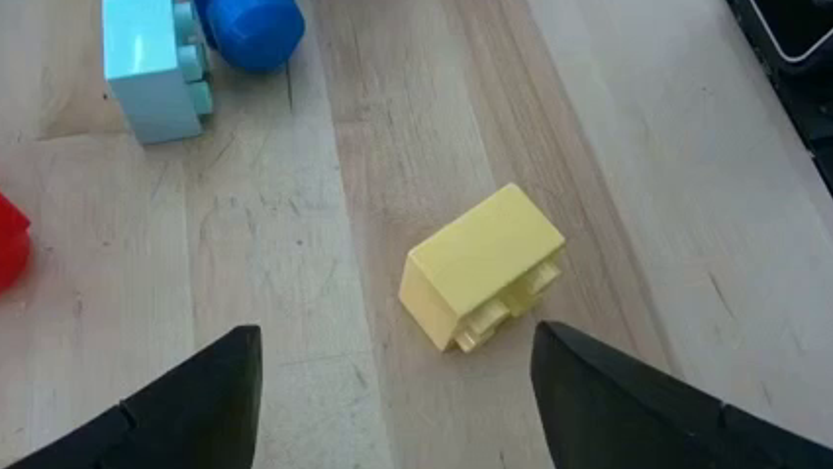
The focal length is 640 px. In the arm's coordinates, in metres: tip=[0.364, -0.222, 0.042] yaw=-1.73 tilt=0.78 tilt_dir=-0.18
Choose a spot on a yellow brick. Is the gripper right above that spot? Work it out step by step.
Yellow brick: at (483, 265)
Spot straight below the gripper: (381, 406)
Error right in the image ≈ 0.020 m
Error up in the image ≈ 0.025 m
Image right, in the arm's axes = (cos(yaw), sin(yaw)) = (cos(-1.73), sin(-1.73)) = (-0.159, -0.987)
Image up, in the arm's axes = (-sin(yaw), cos(yaw)) = (0.987, -0.159)
Move = error right × image right + error up × image up = 0.020 × (-0.159, -0.987) + 0.025 × (0.987, -0.159) = (0.021, -0.024) m
New position = tip + move = (0.364, -0.222) + (0.021, -0.024) = (0.385, -0.246) m
Distance to move = √(0.021² + (-0.024)²) = 0.032 m
Lined up (within 0.02 m)? 0.032 ≥ 0.02, so no
